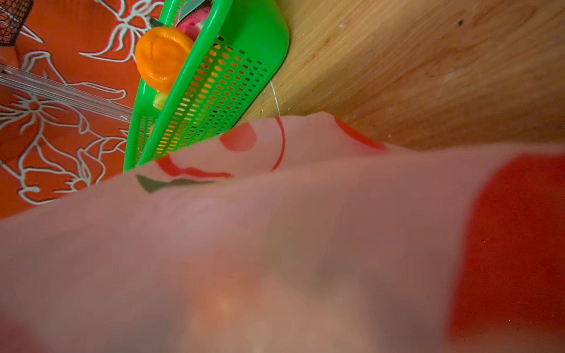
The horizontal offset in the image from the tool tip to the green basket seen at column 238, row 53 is 0.034 meters to the left.
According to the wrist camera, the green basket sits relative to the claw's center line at 0.097 meters up.
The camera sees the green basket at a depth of 0.194 meters.
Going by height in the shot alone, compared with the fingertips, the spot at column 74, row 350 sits lower.
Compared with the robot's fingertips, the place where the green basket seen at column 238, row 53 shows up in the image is higher.
